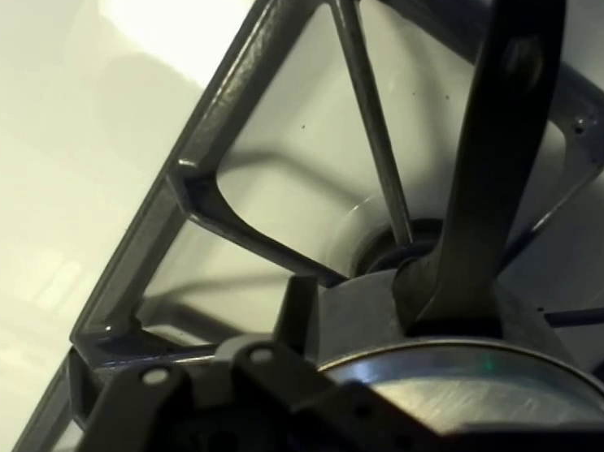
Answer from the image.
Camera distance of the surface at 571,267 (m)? approx. 0.291m
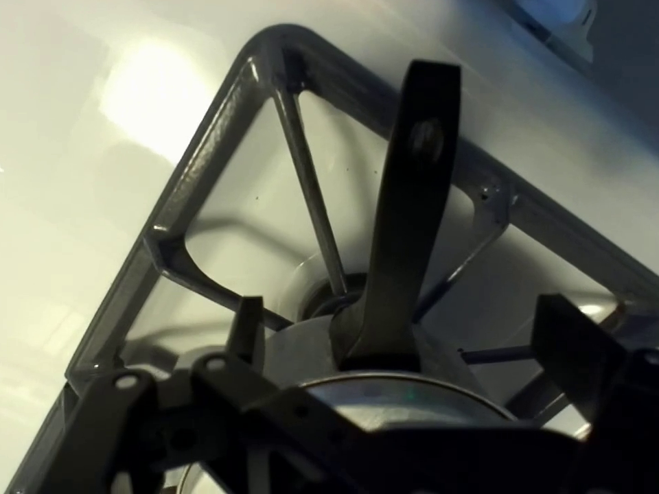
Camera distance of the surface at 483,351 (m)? approx. 0.259m
